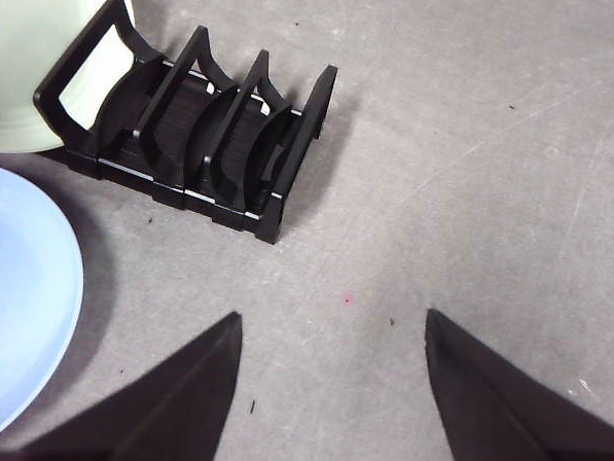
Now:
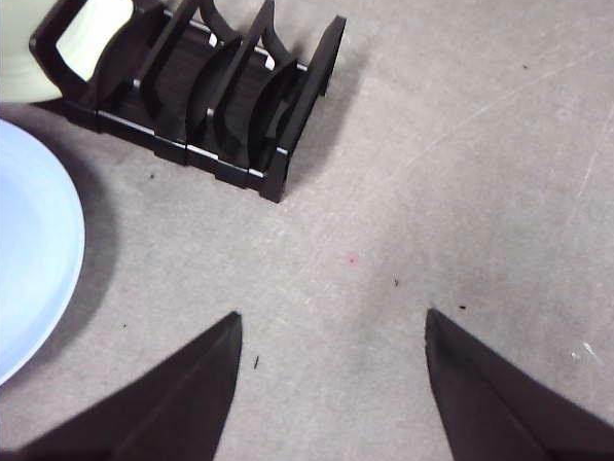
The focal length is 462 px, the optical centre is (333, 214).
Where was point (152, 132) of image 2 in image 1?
[151, 178]
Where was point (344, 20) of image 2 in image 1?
[335, 68]
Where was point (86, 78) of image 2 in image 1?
[87, 127]
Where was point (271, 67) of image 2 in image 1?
[266, 113]
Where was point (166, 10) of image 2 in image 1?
[165, 61]
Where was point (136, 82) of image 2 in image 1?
[135, 130]
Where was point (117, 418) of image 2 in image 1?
on the gripper
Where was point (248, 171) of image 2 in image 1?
[244, 214]
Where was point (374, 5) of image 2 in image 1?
[365, 51]
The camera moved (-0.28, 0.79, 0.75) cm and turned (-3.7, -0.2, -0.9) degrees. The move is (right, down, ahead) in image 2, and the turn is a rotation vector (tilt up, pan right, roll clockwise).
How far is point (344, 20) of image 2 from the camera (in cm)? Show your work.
Match in image 1: (335, 68)
Lens distortion: small
Corrected for the turn = (335, 68) rotated by (3.7, 0.2, 0.9) degrees = (339, 35)
Parallax in y = 35 − 20 = 15 px
Pixels from centre = 35 − 214 = -179 px
Depth = (focal length × move down − pixels from centre × move ahead) ÷ parallax = (462 × 0.79 − (-179) × 0.75) ÷ 15 = (364.98 − (-134.25)) ÷ 15 = 499.23 ÷ 15 = 33.3 cm
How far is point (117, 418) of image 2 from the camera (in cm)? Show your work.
Match in image 1: it moves with the camera, so can't triangulate
Estimated depth ≈ 7.4 cm
